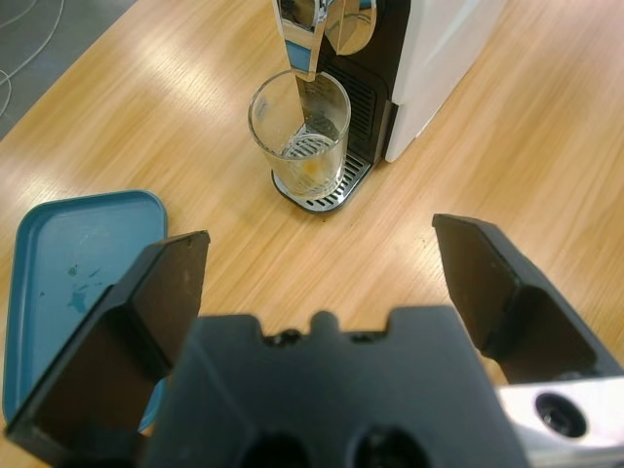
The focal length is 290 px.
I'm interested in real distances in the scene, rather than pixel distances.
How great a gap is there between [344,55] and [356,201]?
148 millimetres

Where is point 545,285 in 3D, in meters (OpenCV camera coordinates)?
(0.055, 0.008, 0.070)

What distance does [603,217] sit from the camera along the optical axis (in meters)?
0.279

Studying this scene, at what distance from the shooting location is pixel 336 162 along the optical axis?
233 millimetres

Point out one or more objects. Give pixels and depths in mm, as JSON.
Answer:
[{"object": "spout", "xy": [304, 39], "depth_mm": 156}, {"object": "drip grate", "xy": [339, 194], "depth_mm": 279}]

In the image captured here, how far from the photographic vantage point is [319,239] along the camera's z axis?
0.972 feet

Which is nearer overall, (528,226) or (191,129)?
(528,226)

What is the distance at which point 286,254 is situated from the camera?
29.6cm

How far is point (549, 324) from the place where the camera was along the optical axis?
0.222ft

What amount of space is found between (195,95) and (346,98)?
23.0cm

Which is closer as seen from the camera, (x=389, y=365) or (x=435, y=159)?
(x=389, y=365)

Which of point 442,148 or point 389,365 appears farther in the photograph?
point 442,148

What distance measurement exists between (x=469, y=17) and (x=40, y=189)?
17.99 inches

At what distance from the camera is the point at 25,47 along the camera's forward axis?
4.577ft

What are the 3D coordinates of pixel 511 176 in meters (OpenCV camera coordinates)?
(0.197, -0.077, 0.295)

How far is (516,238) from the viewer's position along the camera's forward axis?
0.924 ft

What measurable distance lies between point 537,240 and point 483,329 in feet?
0.843

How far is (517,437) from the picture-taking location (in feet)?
0.130
